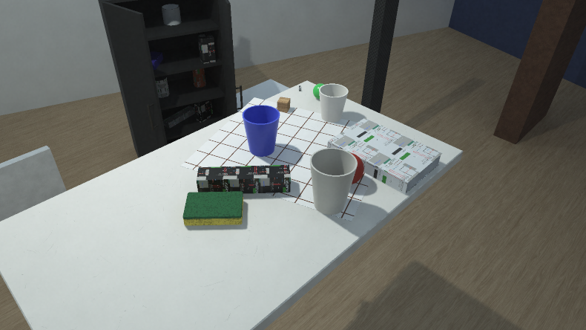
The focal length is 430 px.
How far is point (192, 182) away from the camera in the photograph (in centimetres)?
90.4

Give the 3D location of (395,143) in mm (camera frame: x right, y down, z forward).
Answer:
(233, -48, 978)

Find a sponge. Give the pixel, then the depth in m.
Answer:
(214, 208), 0.808 m

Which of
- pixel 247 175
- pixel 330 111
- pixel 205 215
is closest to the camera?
pixel 205 215

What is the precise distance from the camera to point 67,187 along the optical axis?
90.39 inches

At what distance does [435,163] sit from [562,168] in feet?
6.64

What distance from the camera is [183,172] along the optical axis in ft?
3.05

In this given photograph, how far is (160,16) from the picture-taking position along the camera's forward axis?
7.304 ft

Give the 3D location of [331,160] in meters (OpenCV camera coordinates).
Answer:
(0.076, -0.009, 0.840)

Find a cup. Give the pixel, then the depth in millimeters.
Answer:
(263, 132), 930 millimeters

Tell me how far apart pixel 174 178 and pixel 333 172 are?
1.118ft

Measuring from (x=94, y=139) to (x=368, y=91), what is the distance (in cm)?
171.0

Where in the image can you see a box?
(245, 179)

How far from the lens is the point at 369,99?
2298 millimetres

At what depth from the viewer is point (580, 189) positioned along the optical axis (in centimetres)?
239.3

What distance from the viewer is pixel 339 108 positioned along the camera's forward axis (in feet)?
3.54

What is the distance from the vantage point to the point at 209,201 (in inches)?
32.45

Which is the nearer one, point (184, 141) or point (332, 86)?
point (184, 141)

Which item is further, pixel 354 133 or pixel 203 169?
pixel 354 133

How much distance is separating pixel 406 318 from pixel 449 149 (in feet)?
3.16
